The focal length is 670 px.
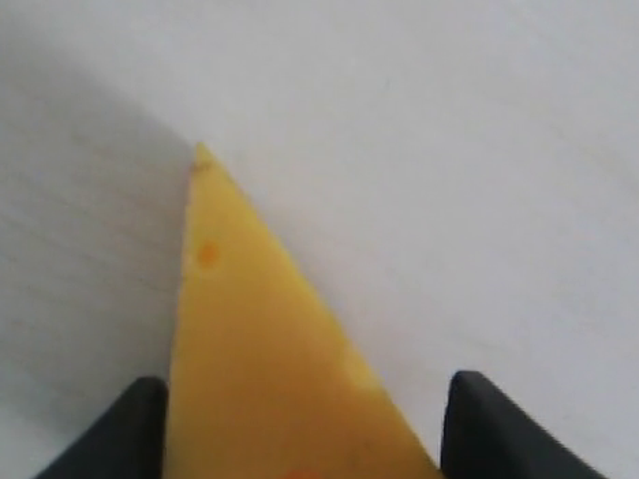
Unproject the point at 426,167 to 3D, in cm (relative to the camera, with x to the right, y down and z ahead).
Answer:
(2.2, -1.5, 14.1)

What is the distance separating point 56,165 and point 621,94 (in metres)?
0.12

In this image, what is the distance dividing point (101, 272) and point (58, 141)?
26 mm

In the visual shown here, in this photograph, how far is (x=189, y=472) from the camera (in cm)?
9.6

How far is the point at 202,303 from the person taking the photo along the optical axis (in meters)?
0.10

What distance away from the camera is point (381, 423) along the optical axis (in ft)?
0.33

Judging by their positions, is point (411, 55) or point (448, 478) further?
point (411, 55)

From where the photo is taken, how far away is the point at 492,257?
144mm

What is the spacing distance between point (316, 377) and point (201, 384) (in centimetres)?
1.7

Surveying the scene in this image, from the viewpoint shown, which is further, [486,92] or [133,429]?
[486,92]

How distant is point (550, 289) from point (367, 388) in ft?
0.21

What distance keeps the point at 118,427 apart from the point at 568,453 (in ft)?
0.20

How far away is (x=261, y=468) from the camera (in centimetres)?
9.7

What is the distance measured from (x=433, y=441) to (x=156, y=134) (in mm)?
85

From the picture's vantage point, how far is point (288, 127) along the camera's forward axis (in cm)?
13.5

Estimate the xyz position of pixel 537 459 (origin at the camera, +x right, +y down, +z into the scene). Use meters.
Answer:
(0.028, 0.028, 0.088)

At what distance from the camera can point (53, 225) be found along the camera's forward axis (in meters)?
0.13

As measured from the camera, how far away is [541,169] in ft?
0.48

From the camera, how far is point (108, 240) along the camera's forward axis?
129 mm

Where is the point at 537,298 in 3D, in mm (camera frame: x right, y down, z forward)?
(47, 13, 147)
